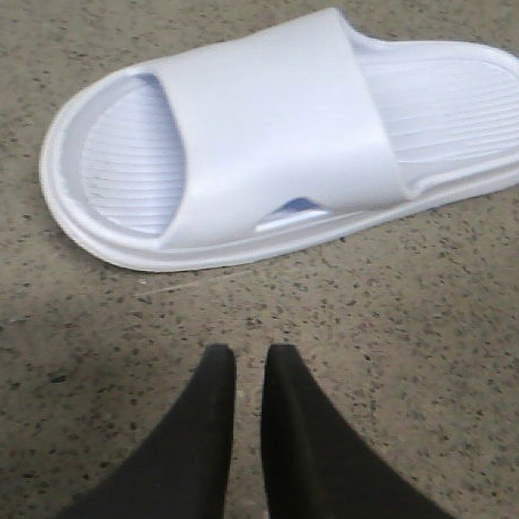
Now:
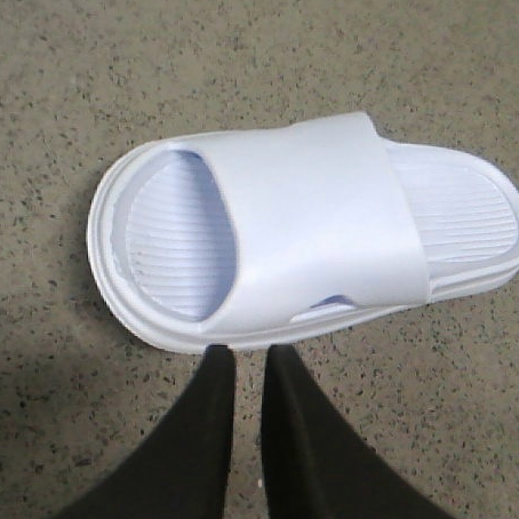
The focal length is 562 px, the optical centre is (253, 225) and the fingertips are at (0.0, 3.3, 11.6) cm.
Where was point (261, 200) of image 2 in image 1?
[213, 111]
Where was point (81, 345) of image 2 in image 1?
[56, 273]
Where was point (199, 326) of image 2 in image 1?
[155, 241]
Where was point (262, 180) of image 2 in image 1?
[214, 91]
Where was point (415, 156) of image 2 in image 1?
[414, 54]
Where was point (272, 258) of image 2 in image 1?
[223, 169]
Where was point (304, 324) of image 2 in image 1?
[275, 233]
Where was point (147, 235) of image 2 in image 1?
[108, 161]
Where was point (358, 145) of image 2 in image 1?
[322, 44]
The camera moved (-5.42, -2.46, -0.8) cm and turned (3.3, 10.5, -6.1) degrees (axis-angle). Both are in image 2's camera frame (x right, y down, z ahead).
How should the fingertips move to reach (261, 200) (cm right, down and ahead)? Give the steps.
Same point in image 1: (213, 111)
Lens distortion: small
Corrected for the turn = (213, 111) rotated by (-3.3, -10.5, 6.1) degrees = (119, 132)
Shift in x = 119 - 261 = -142 px
Pixels from centre = 119 - 253 = -134 px
Depth = (focal length * move right - pixels from centre * move ahead) / shift = (562 * (-5.42) - (-134) * (-0.8)) / (-142) = (-3046.04 - 107.2) / (-142) = -3153.24 / (-142) = 22.2 cm
Right of the camera = (x - centre x) * depth / focal length = (261 - 253) * 22.2 / 562 = 0.3 cm
Down from the camera = (y - centre y) * depth / focal length = (200 - 225) * 22.2 / 562 = -1.0 cm
From the fingertips = (right, down, depth) - fingertips = (0.3, -1.0, 22.2) - (0.0, 3.3, 11.6) = (0.3, -4.3, 10.6) cm
Between the fingers? no
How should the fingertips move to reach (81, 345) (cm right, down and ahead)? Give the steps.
Same point in image 1: (56, 273)
Lens distortion: small
Corrected for the turn = (56, 273) rotated by (-3.3, -10.5, 6.1) degrees = (-77, 282)
Shift in x = -77 - 81 = -158 px
Pixels from centre = -77 - 253 = -330 px
Depth = (focal length * move right - pixels from centre * move ahead) / shift = (562 * (-5.42) - (-330) * (-0.8)) / (-158) = (-3046.04 - 264) / (-158) = -3310.04 / (-158) = 20.9 cm
Right of the camera = (x - centre x) * depth / focal length = (81 - 253) * 20.9 / 562 = -6.4 cm
Down from the camera = (y - centre y) * depth / focal length = (345 - 225) * 20.9 / 562 = 4.5 cm
From the fingertips = (right, down, depth) - fingertips = (-6.4, 4.5, 20.9) - (0.0, 3.3, 11.6) = (-6.4, 1.2, 9.3) cm
Between the fingers? no
